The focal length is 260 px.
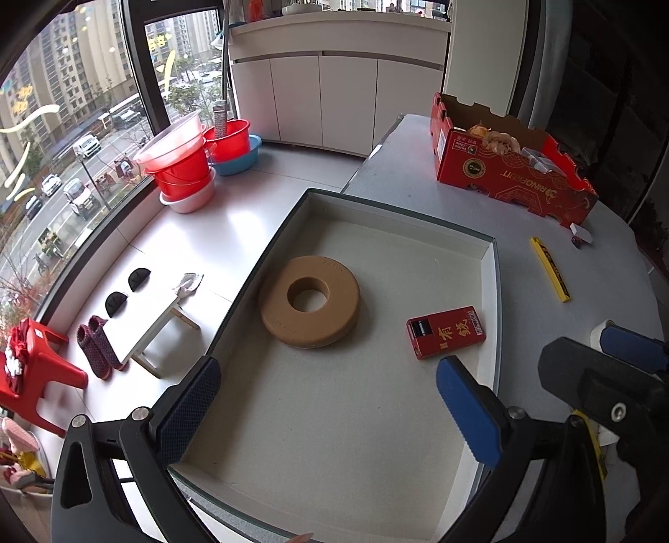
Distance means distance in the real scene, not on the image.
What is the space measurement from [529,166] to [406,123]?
305 mm

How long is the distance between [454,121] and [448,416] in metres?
0.55

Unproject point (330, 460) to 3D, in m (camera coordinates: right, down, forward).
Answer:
(0.002, 0.124, 0.152)

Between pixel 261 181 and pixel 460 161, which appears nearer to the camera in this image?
pixel 460 161

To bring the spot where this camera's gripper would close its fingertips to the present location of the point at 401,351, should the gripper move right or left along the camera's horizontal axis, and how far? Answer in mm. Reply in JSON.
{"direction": "right", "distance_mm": 59}

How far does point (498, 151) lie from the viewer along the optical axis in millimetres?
260

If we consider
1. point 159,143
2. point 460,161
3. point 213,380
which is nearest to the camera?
point 213,380

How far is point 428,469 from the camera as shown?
0.472ft

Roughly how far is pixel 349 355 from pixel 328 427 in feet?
0.19

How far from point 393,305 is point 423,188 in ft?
0.65

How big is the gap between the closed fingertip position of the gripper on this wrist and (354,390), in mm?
70

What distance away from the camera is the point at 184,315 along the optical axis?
739mm

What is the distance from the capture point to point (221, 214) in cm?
111.8

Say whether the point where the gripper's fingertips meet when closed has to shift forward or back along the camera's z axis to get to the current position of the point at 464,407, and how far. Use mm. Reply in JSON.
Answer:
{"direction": "back", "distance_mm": 53}

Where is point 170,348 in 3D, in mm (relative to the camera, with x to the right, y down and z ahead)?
(-551, 223, 759)

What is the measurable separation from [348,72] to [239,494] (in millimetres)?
1354

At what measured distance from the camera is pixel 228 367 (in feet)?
0.61

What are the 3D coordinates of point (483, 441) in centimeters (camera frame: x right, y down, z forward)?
(5.1, 5.1, 6.1)

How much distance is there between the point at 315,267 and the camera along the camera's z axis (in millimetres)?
221

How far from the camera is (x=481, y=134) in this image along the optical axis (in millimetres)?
377

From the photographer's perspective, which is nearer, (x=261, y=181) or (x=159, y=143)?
(x=159, y=143)

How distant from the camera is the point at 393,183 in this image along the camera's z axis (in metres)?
0.33

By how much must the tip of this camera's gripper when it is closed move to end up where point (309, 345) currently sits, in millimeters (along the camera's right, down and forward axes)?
(-14, 10, 57)

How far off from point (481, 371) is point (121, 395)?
1.06 m

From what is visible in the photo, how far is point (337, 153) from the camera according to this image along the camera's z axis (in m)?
1.36

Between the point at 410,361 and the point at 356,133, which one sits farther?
the point at 356,133

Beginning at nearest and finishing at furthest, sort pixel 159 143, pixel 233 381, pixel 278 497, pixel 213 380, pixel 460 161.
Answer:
pixel 213 380, pixel 278 497, pixel 233 381, pixel 460 161, pixel 159 143
